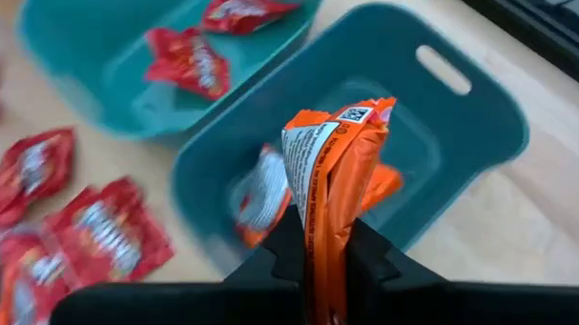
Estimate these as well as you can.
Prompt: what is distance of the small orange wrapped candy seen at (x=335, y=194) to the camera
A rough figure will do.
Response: ~8 cm

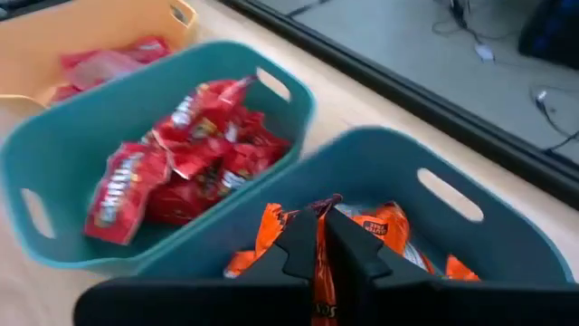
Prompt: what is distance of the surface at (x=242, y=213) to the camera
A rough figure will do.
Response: ~18 cm

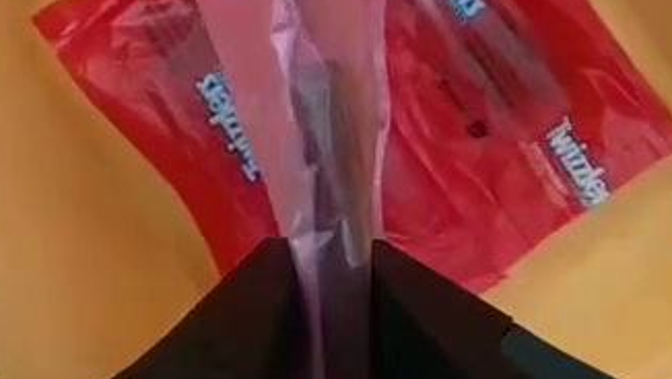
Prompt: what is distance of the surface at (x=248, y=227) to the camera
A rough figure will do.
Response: ~15 cm

